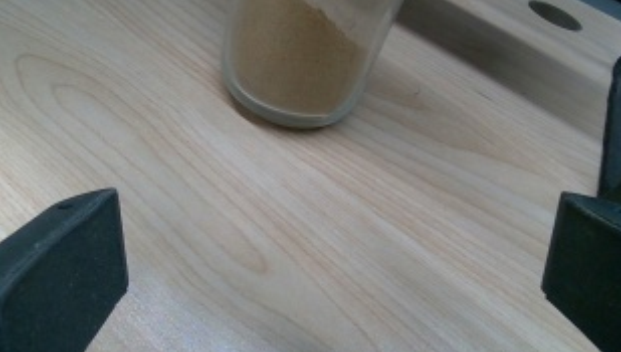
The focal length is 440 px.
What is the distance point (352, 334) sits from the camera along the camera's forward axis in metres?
0.097

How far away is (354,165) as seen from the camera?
135 millimetres

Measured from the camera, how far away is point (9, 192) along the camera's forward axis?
3.74 inches

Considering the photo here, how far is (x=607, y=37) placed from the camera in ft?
0.966

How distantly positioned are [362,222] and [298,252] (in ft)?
0.073

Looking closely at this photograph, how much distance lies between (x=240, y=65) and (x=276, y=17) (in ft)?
0.069

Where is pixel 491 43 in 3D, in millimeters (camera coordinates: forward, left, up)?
(231, -95, 70)

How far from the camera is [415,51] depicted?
20.0 cm

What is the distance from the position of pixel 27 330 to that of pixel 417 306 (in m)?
0.084

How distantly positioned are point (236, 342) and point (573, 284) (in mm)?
61

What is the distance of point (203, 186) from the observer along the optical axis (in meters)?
0.112

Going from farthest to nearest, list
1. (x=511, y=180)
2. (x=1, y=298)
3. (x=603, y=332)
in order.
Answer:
(x=511, y=180) > (x=603, y=332) > (x=1, y=298)

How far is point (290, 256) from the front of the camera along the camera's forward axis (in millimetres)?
106

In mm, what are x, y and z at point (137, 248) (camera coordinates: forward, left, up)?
(95, 38, -16)

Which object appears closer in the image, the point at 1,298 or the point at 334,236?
the point at 1,298

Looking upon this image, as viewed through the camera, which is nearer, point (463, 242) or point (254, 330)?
point (254, 330)

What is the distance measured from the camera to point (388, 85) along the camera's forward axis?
0.172m

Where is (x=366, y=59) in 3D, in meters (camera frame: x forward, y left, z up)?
(0.126, -0.016, 0.034)

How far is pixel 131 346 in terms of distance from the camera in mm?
81

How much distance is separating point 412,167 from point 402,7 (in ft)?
0.407

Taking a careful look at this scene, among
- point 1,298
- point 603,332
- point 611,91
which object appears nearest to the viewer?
point 1,298

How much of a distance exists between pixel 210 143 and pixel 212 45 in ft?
0.168

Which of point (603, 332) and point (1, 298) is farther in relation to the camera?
point (603, 332)
